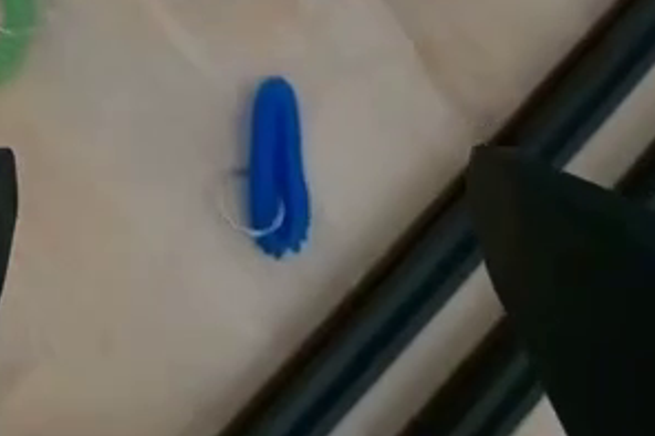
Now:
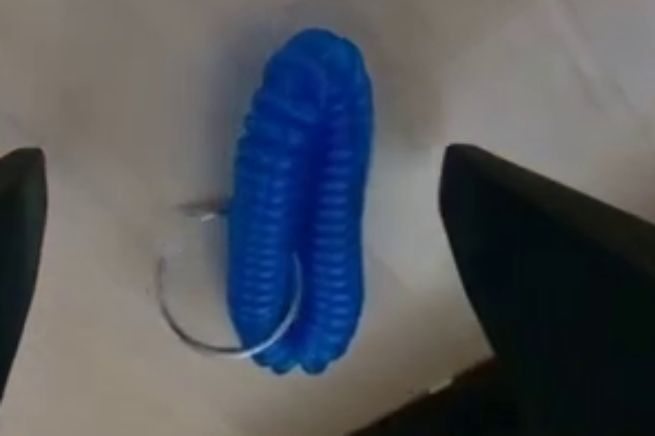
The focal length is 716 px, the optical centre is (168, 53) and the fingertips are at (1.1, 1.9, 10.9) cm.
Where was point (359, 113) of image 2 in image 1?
[295, 110]
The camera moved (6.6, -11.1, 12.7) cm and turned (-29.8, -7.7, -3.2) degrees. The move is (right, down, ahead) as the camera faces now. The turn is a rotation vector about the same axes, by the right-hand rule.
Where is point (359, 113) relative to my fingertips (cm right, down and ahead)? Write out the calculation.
Match in image 1: (295, 110)
Lens distortion: small
Corrected for the turn = (295, 110) rotated by (29.8, 7.7, 3.2) degrees = (426, -279)
Disparity in y = -279 − 113 = -392 px
Pixels from centre = -279 − 53 = -332 px
Depth = (focal length × move down − pixels from centre × move ahead) ÷ disparity = (716 × (-11.1) − (-332) × 12.7) ÷ (-392) = (-7947.6 − (-4216.4)) ÷ (-392) = -3731.2 ÷ (-392) = 9.5 cm
Right of the camera = (x − centre x) × depth ÷ focal length = (359 − 168) × 9.5 ÷ 716 = 2.5 cm
Down from the camera = (y − centre y) × depth ÷ focal length = (113 − 53) × 9.5 ÷ 716 = 0.8 cm
Offset = (right, down, depth) − fingertips = (2.5, 0.8, 9.5) − (1.1, 1.9, 10.9) = (1.4, -1.1, -1.4) cm
If I closed now, would that point be between the fingertips? maybe
